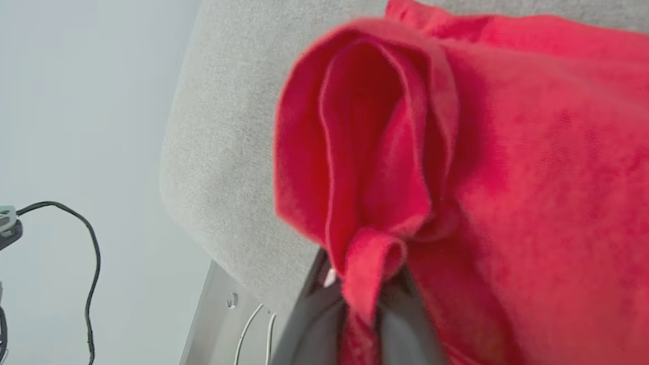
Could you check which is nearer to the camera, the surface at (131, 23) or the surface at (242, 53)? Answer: The surface at (242, 53) is nearer the lens.
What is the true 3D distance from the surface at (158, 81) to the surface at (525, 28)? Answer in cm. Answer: Around 76.8 cm, point to point.
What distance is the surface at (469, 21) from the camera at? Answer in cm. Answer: It's 16.7 cm away.
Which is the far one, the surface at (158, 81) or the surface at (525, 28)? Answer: It's the surface at (158, 81).
